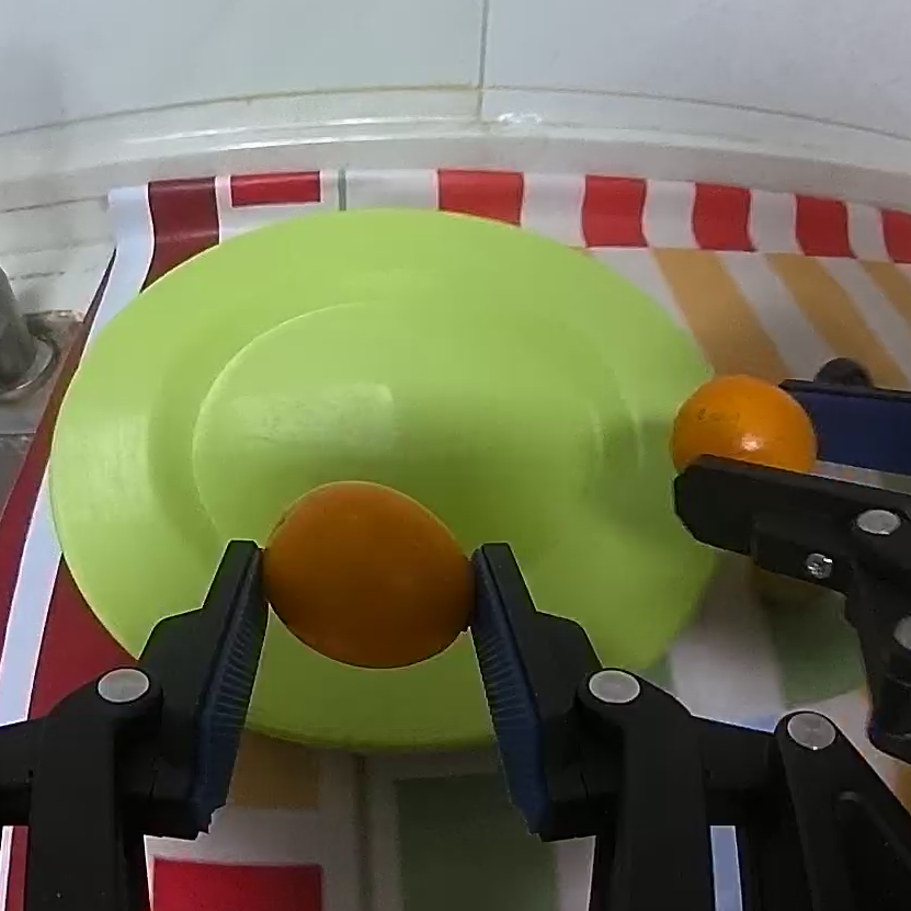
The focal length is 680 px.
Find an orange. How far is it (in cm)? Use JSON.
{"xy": [365, 577], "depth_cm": 10.4}
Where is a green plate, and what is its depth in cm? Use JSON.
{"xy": [469, 364], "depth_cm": 24.1}
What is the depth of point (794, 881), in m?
0.04
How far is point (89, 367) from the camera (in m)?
0.22
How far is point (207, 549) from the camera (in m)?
0.18
